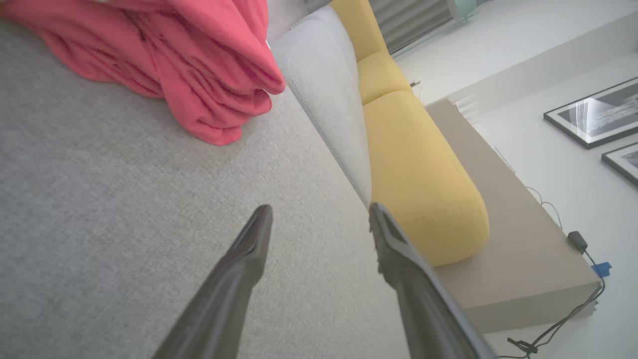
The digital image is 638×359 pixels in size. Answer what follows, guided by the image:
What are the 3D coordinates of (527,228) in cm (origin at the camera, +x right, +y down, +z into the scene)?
(78.3, 14.3, 89.0)

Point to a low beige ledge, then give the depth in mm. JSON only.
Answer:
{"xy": [509, 239], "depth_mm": 896}

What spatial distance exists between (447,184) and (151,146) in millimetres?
872

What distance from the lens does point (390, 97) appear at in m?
1.55

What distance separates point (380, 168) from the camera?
1.07 m

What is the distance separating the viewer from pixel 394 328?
0.44 m

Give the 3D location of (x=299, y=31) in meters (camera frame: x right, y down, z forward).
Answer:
(-0.077, -0.642, 0.970)

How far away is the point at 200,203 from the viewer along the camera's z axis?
0.596 feet

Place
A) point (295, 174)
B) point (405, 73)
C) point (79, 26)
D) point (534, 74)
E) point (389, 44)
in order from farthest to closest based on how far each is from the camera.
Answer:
point (389, 44) > point (405, 73) > point (534, 74) > point (295, 174) > point (79, 26)

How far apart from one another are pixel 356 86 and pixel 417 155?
69.5 cm

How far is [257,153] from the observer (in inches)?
10.15

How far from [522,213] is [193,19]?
1.20 metres

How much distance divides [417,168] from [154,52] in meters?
0.94

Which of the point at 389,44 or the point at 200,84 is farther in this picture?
the point at 389,44

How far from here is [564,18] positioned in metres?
1.74

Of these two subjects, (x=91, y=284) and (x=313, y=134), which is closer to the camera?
(x=91, y=284)

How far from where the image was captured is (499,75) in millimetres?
1699

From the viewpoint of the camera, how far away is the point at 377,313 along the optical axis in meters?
0.39
